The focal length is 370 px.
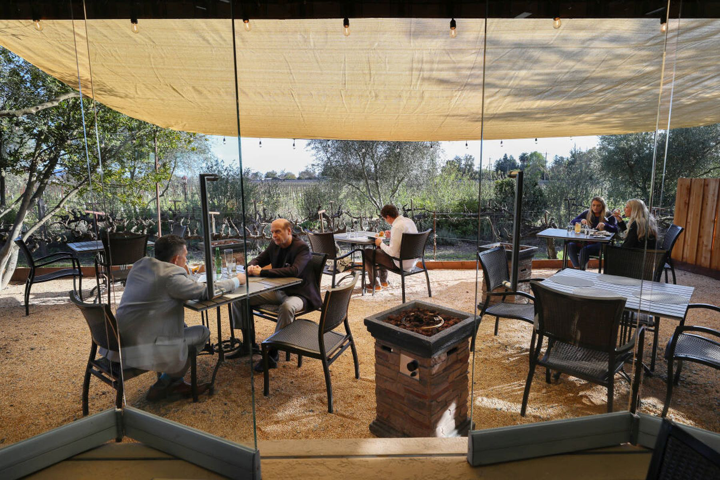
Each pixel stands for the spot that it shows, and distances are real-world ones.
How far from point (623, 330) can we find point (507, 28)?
1675 mm

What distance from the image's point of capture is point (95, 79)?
1664mm

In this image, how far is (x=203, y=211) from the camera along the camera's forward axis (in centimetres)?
147

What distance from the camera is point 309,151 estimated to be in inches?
409

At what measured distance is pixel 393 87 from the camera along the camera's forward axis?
366cm

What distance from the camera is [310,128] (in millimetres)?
5730

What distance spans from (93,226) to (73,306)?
173cm

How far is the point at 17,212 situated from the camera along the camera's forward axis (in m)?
2.63

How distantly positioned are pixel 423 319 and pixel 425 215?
6986 mm

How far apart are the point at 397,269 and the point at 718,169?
11.8 feet

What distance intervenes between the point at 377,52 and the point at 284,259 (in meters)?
2.02

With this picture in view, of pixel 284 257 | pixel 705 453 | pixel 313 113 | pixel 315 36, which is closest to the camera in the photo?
pixel 705 453

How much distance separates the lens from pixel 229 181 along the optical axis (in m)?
1.47

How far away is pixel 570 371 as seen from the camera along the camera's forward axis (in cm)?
208

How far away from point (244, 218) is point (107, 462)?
1.38 m

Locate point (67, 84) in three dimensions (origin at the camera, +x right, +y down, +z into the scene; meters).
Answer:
(-1.60, -0.85, 2.00)

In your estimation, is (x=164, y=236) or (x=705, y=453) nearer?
(x=705, y=453)

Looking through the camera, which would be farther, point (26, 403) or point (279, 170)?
point (279, 170)

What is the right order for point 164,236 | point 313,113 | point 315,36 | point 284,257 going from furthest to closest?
point 313,113
point 284,257
point 315,36
point 164,236

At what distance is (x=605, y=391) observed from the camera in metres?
1.91

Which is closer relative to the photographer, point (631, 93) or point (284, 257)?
point (631, 93)

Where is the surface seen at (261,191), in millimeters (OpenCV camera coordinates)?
(-2182, -1080, 8078)

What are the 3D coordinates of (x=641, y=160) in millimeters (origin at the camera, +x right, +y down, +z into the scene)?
(1347, -381, 1752)
